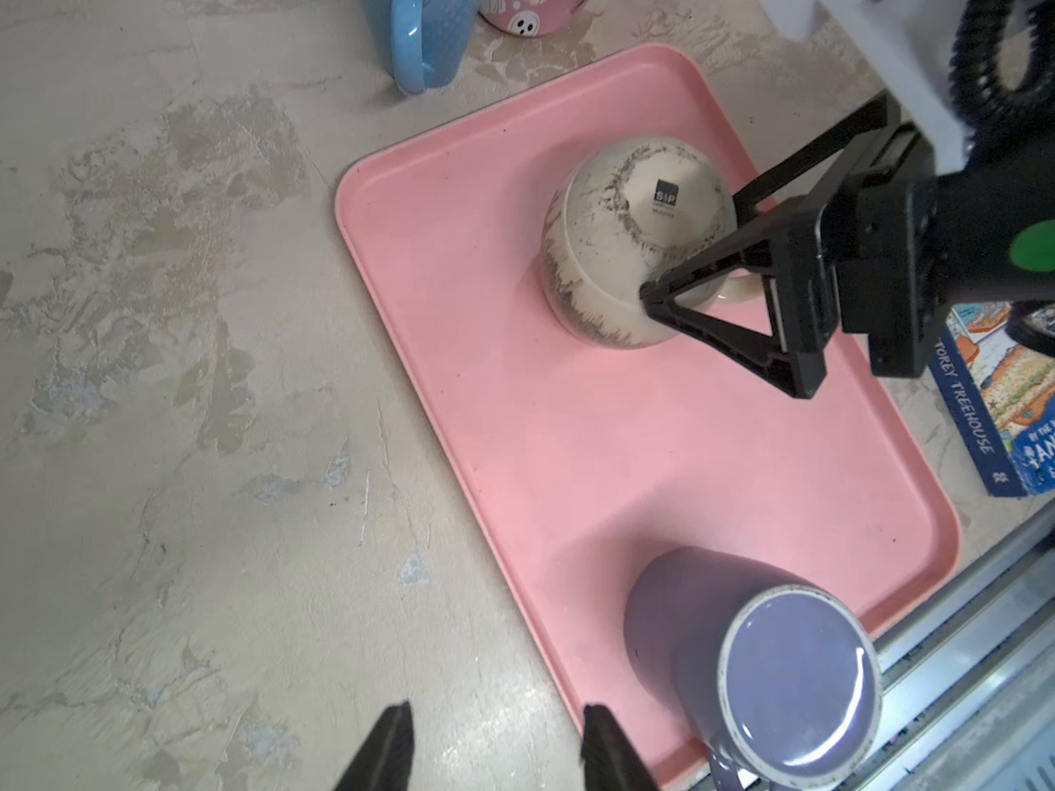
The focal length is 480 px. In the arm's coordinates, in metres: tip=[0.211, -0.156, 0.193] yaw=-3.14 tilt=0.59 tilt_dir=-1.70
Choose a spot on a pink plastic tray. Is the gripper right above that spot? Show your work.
Pink plastic tray: at (618, 455)
Where the gripper would land: (464, 548)
Offset right in the picture ≈ 0.094 m
Offset up in the picture ≈ 0.050 m
Picture right, in the arm's axes = (cos(yaw), sin(yaw)) = (cos(-3.14), sin(-3.14)) = (-1.000, -0.002)
Picture up, in the arm's axes = (-sin(yaw), cos(yaw)) = (0.002, -1.000)
Move = offset right * picture right + offset up * picture up = 0.094 * (-1.000, -0.002) + 0.050 * (0.002, -1.000) = (-0.094, -0.050) m
Goal = tip + move = (0.211, -0.156) + (-0.094, -0.050) = (0.117, -0.206) m
Distance to move = sqrt((-0.094)^2 + (-0.050)^2) = 0.106 m
Lined up (within 0.02 m)? 0.106 >= 0.02, so no
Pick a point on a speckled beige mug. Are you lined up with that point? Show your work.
Speckled beige mug: at (641, 209)
Where the gripper would land: (464, 548)
Offset right in the picture ≈ 0.079 m
Offset up in the picture ≈ 0.154 m
Picture right, in the arm's axes = (cos(yaw), sin(yaw)) = (cos(-3.14), sin(-3.14)) = (-1.000, -0.002)
Picture up, in the arm's axes = (-sin(yaw), cos(yaw)) = (0.002, -1.000)
Move = offset right * picture right + offset up * picture up = 0.079 * (-1.000, -0.002) + 0.154 * (0.002, -1.000) = (-0.079, -0.154) m
Goal = tip + move = (0.211, -0.156) + (-0.079, -0.154) = (0.132, -0.310) m
Distance to move = sqrt((-0.079)^2 + (-0.154)^2) = 0.173 m
Lined up (within 0.02 m)? 0.173 >= 0.02, so no
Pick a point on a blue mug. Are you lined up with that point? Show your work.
Blue mug: at (418, 55)
Where the gripper would land: (464, 548)
Offset right in the picture ≈ -0.026 m
Offset up in the picture ≈ 0.234 m
Picture right, in the arm's axes = (cos(yaw), sin(yaw)) = (cos(-3.14), sin(-3.14)) = (-1.000, -0.002)
Picture up, in the arm's axes = (-sin(yaw), cos(yaw)) = (0.002, -1.000)
Move = offset right * picture right + offset up * picture up = -0.026 * (-1.000, -0.002) + 0.234 * (0.002, -1.000) = (0.026, -0.234) m
Goal = tip + move = (0.211, -0.156) + (0.026, -0.234) = (0.237, -0.390) m
Distance to move = sqrt(0.026^2 + (-0.234)^2) = 0.235 m
Lined up (within 0.02 m)? 0.235 >= 0.02, so no
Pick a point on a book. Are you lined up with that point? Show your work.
Book: at (1050, 420)
Where the gripper would land: (464, 548)
Offset right in the picture ≈ 0.368 m
Offset up in the picture ≈ 0.070 m
Picture right, in the arm's axes = (cos(yaw), sin(yaw)) = (cos(-3.14), sin(-3.14)) = (-1.000, -0.002)
Picture up, in the arm's axes = (-sin(yaw), cos(yaw)) = (0.002, -1.000)
Move = offset right * picture right + offset up * picture up = 0.368 * (-1.000, -0.002) + 0.070 * (0.002, -1.000) = (-0.368, -0.071) m
Goal = tip + move = (0.211, -0.156) + (-0.368, -0.071) = (-0.157, -0.227) m
Distance to move = sqrt((-0.368)^2 + (-0.071)^2) = 0.375 m
Lined up (within 0.02 m)? 0.375 >= 0.02, so no
